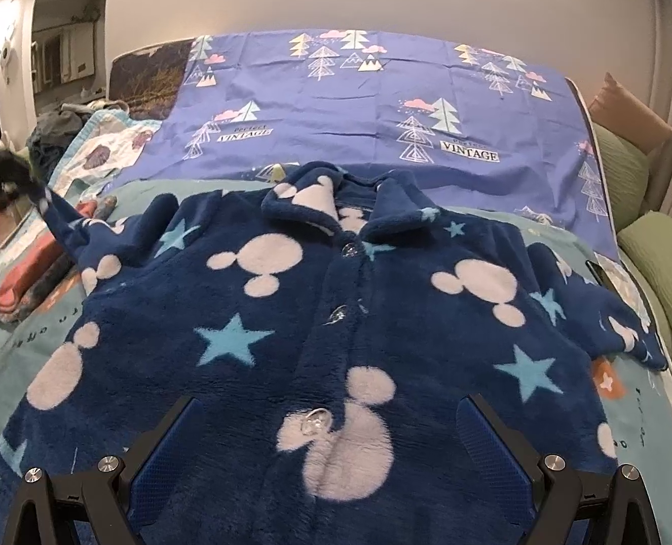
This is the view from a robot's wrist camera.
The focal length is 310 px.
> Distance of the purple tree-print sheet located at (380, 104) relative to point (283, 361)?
around 81.0 cm
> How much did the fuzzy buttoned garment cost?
Can't tell from the photo.
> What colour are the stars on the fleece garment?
The stars are light turquoise blue.
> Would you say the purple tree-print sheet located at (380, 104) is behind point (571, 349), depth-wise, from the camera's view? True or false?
true
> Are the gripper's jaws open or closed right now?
The gripper is open, with a wide gap between its two jaws.
